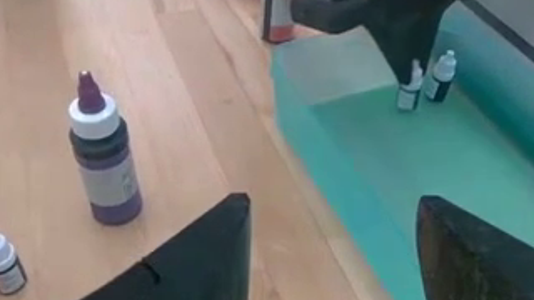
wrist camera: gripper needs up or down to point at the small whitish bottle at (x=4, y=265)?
Down.
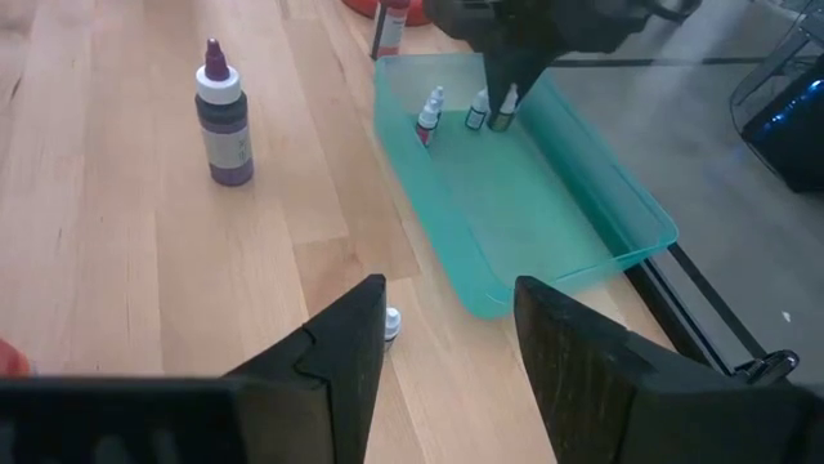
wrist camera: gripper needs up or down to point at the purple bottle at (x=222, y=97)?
Up.
